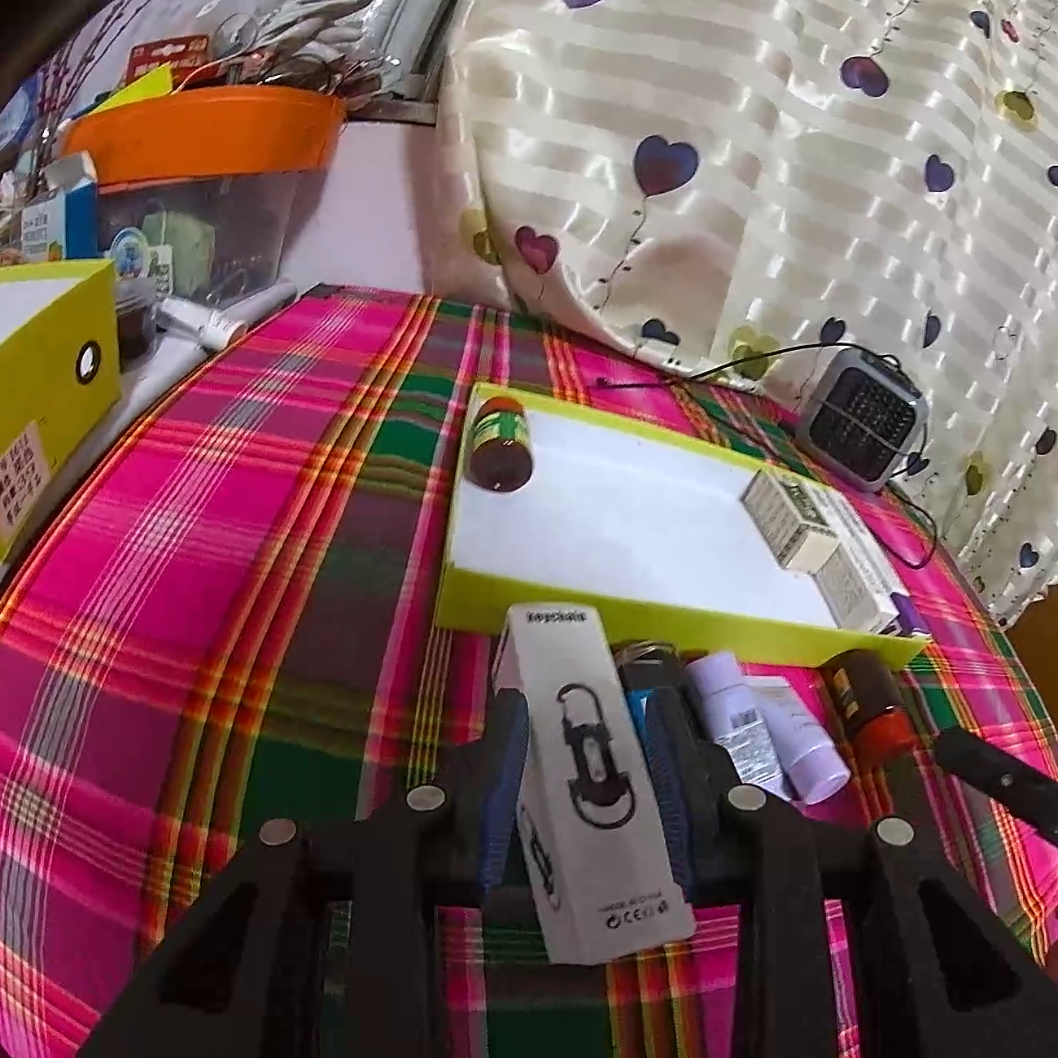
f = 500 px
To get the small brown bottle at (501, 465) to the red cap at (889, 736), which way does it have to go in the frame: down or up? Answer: down
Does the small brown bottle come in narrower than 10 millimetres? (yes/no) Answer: no
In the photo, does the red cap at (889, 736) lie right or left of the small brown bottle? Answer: right
